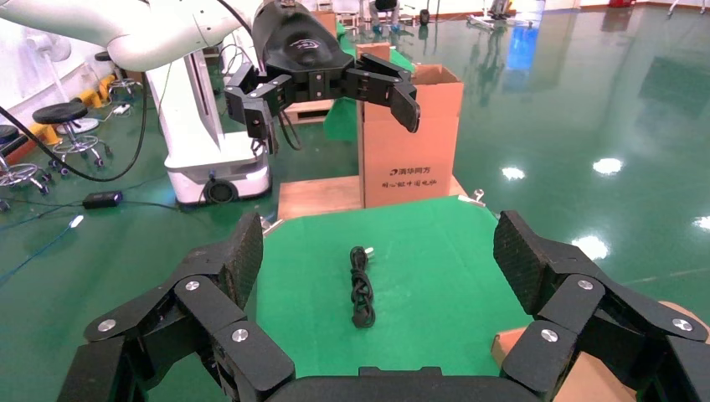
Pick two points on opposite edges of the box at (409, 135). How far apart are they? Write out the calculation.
Real size ≈ 41.5 cm
Edges: (358, 137), (456, 134)
Apparent size = √((456 - 358)² + (137 - 134)²) = 98 px
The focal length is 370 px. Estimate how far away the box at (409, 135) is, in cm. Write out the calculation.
Distance from the camera = focal length · real size / apparent size = 370 · 41.5 / 98 = 156.7 cm
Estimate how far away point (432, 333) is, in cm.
66.3
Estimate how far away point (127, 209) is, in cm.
221.5
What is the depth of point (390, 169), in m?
1.61
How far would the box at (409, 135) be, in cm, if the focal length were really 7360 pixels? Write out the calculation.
Distance from the camera = focal length · real size / apparent size = 7360 · 41.5 / 98 = 3116.7 cm
